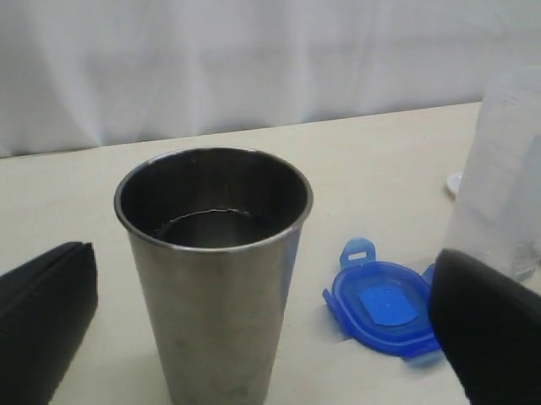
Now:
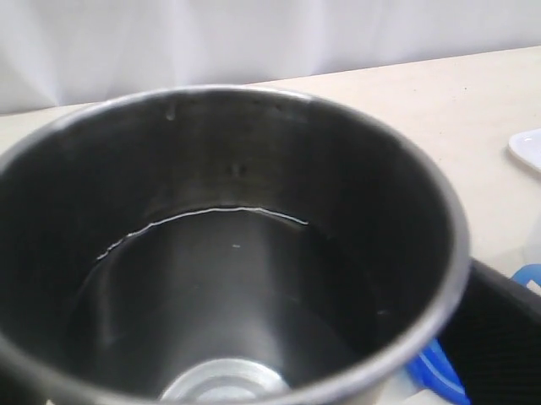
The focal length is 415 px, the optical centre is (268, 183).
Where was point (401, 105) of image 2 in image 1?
[369, 149]
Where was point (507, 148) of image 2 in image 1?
[445, 184]
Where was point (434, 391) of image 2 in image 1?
[356, 340]
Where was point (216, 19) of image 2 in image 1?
[224, 81]
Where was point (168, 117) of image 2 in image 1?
[193, 161]
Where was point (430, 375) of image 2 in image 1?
[354, 328]
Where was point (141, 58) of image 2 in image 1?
[165, 110]
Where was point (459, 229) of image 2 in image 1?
[309, 209]
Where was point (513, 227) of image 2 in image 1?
[435, 241]
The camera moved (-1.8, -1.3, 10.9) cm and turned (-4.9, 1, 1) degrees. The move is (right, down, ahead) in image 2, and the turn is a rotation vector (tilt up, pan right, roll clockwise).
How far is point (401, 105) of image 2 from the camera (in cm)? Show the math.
In image 1: (369, 149)
Lens distortion: small
With the camera's turn undone = (369, 149) rotated by (4.9, -1, -1) degrees = (361, 111)
Disparity in x = 361 - 401 = -40 px
Pixels from centre = 361 - 268 = 93 px
Depth = (focal length * move right - pixels from centre * move ahead) / disparity = (415 * (-1.8) - 93 * 10.9) / (-40) = (-747 - 1013.7) / (-40) = -1760.7 / (-40) = 44.0 cm
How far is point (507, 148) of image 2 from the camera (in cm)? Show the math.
In image 1: (445, 184)
Lens distortion: small
With the camera's turn undone = (445, 184) rotated by (4.9, -1, -1) degrees = (437, 146)
Disparity in x = 437 - 507 = -70 px
Pixels from centre = 437 - 268 = 169 px
Depth = (focal length * move right - pixels from centre * move ahead) / disparity = (415 * (-1.8) - 169 * 10.9) / (-70) = (-747 - 1842.1) / (-70) = -2589.1 / (-70) = 37.0 cm
